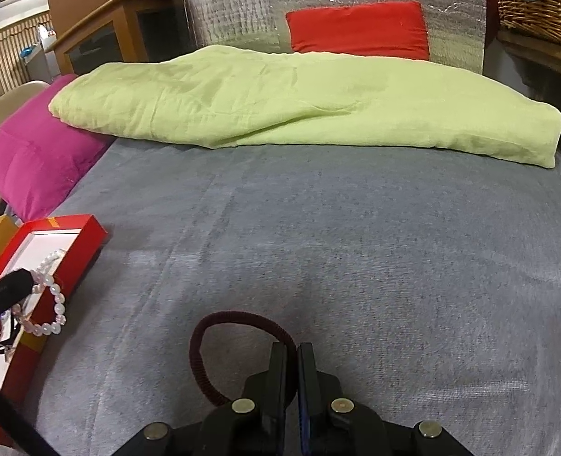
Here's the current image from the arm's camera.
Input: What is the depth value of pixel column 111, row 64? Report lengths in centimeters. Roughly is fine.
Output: About 46 cm.
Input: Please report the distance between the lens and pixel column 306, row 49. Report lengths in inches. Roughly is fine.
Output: About 29 in.
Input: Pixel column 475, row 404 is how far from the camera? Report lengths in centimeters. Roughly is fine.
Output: About 11 cm.
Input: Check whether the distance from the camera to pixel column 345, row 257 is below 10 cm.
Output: Nope.
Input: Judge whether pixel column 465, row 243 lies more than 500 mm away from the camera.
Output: Nope.
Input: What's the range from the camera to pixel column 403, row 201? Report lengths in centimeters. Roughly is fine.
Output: About 25 cm.
